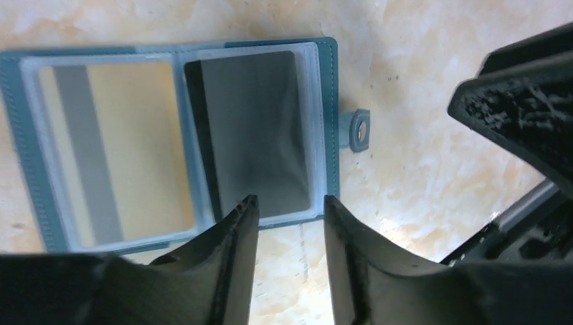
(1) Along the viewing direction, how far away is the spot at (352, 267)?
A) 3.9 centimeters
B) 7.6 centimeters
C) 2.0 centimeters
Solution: B
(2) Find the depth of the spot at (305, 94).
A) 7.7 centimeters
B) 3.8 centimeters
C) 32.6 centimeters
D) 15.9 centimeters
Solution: D
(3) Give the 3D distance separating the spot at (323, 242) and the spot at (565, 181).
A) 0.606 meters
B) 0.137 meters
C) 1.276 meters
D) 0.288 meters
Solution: B
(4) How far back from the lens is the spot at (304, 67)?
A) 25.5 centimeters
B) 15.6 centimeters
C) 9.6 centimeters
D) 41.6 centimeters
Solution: B
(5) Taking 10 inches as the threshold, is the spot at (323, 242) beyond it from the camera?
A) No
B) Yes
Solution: A
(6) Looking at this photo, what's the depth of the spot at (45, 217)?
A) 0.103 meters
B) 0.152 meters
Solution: B
